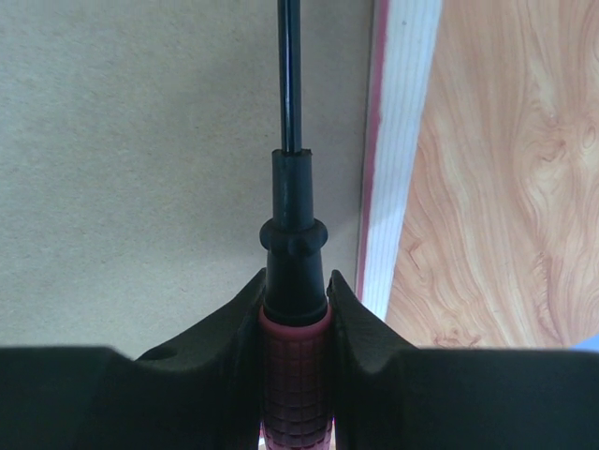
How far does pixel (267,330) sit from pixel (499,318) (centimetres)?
26.3cm.
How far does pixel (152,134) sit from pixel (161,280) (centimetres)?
6.4cm.
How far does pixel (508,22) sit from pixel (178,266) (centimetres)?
14.0cm.
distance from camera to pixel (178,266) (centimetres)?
15.2cm.
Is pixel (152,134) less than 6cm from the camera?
No.
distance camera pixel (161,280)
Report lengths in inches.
6.1in.
